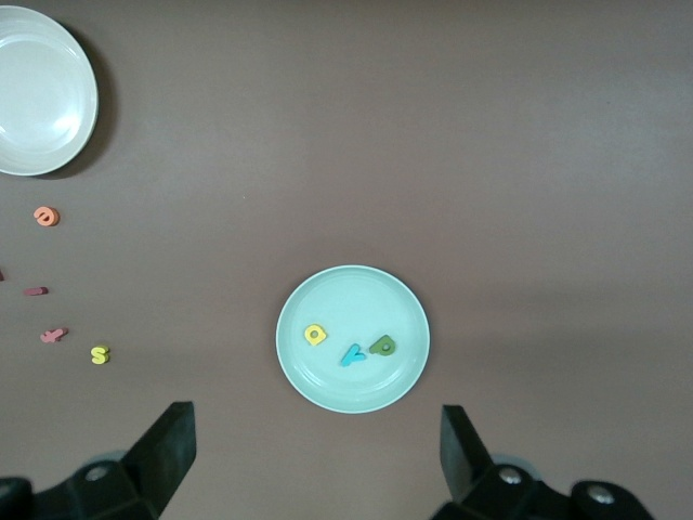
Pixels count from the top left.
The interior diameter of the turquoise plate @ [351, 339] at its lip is 186 millimeters.
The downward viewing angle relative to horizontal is 82°.
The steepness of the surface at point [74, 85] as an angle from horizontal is 7°.
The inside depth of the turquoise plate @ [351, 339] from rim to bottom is 19 millimeters.
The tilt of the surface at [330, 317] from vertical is 88°.
